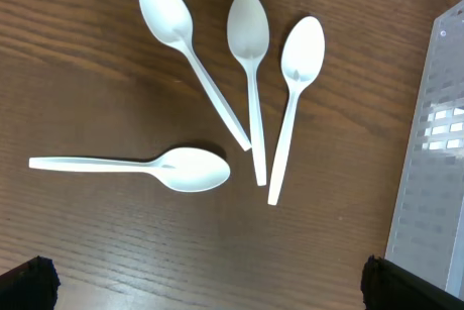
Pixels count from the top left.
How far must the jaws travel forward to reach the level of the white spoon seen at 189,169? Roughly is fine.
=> Something like 178 mm.
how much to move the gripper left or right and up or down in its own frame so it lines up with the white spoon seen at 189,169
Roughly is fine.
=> Go 14 mm left and 59 mm down.
